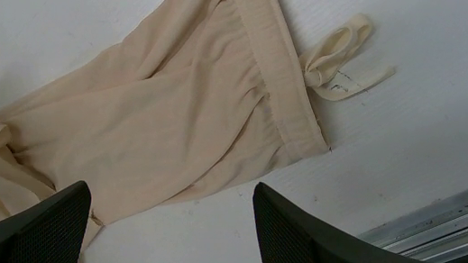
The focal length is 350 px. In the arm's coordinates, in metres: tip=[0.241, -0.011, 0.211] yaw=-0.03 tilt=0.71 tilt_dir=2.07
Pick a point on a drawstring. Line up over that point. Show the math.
Drawstring: pixel (322, 61)
Where the gripper would land: (261, 112)
Gap right in the picture ≈ 0.045 m
Gap up in the picture ≈ 0.044 m
Picture right, in the arm's axes = (cos(yaw), sin(yaw)) = (cos(-0.03), sin(-0.03)) = (1.000, -0.030)
Picture up, in the arm's axes = (-sin(yaw), cos(yaw)) = (0.030, 1.000)
Move = gap right · picture right + gap up · picture up = 0.045 · (1.000, -0.030) + 0.044 · (0.030, 1.000) = (0.046, 0.043) m
Target = tip + move = (0.241, -0.011) + (0.046, 0.043) = (0.287, 0.032) m
Length of the move = √(0.046² + 0.043²) = 0.063 m
Lined up already (within 0.02 m)? 0.063 ≥ 0.02, so no
